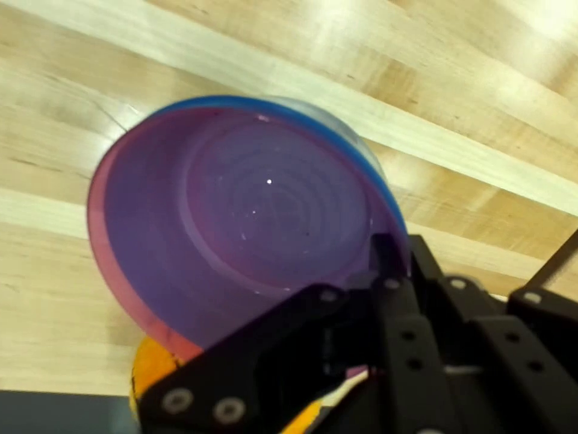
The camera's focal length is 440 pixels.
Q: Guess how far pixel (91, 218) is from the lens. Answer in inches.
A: The camera is 6.6 in from pixel (91, 218).
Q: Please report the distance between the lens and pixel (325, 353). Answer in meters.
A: Looks like 0.119 m.
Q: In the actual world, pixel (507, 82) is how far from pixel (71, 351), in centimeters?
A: Estimated: 38.0 cm.
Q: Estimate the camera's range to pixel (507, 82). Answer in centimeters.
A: 28.7 cm or so.
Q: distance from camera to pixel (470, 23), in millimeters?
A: It's roughly 260 mm from the lens.
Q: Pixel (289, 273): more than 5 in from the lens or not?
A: Yes
